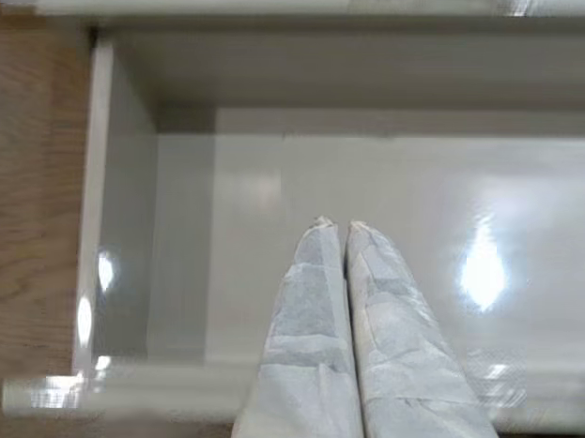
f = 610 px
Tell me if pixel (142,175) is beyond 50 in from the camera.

no

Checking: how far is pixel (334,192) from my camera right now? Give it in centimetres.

64 cm

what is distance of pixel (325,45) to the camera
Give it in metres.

0.52 m

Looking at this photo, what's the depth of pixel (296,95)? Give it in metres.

0.63 m

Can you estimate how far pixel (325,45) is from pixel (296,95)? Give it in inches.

4 in

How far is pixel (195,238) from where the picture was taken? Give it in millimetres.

630 mm

